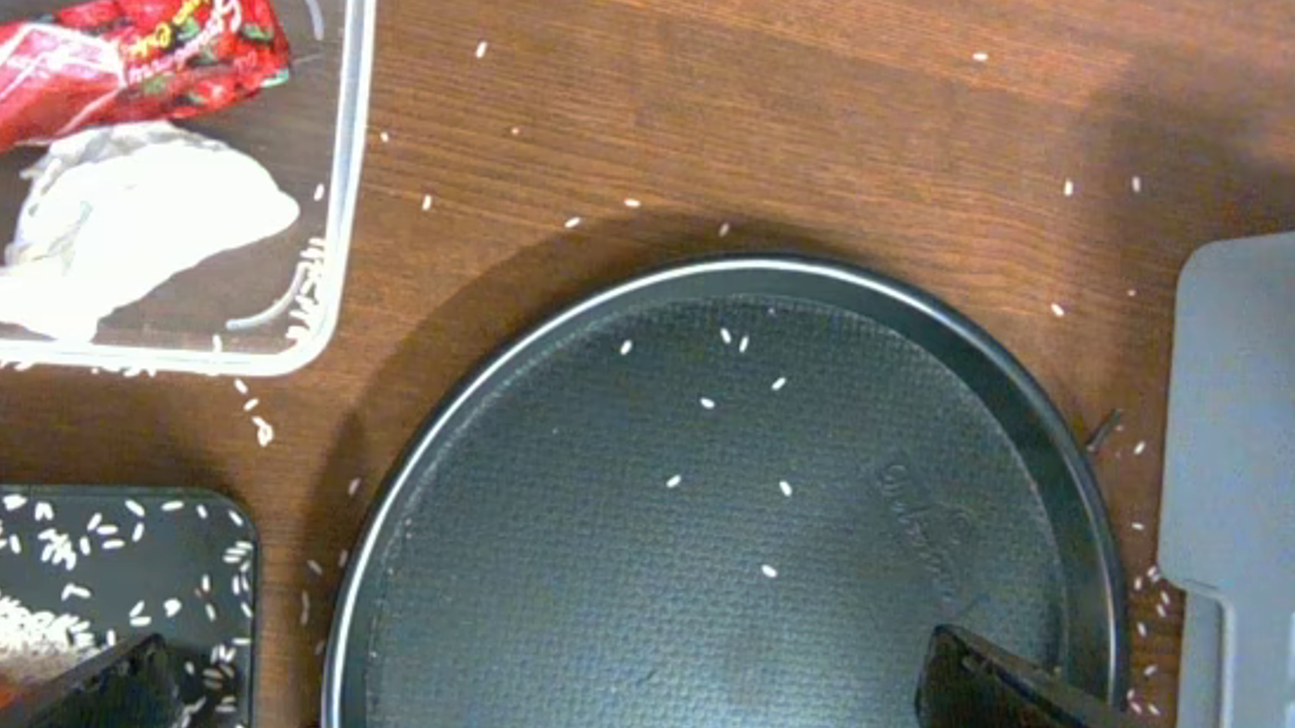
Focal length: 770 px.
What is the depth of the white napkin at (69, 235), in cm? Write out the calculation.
Actual size ≈ 6.0 cm
Opposite edges: (33, 171), (112, 311)
Size in pixels = √((112 - 33)² + (311 - 171)²) = 161 px
Distance from the camera = focal length × actual size / size in pixels = 770 × 6.0 / 161 = 28.7 cm
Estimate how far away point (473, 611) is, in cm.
31.6
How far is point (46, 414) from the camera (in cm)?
28.6
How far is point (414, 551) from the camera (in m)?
0.31
